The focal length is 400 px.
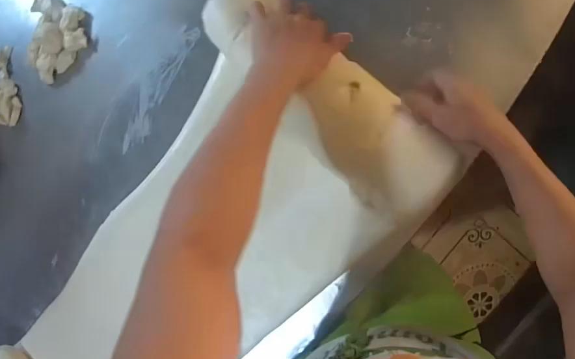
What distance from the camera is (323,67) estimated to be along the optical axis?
1.650 feet

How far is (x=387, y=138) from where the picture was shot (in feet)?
1.598

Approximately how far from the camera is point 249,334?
613 mm

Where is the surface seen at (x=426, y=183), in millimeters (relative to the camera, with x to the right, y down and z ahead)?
(164, 9, 459)

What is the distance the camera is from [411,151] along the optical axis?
0.475 meters

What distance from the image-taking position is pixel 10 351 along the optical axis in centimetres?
70.5

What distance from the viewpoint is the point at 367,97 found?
0.501m

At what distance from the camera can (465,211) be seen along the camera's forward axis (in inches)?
54.33

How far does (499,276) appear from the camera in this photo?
140.2 cm

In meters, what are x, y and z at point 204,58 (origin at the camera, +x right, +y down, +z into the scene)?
(-0.136, -0.194, 0.622)

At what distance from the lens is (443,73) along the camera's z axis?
532mm
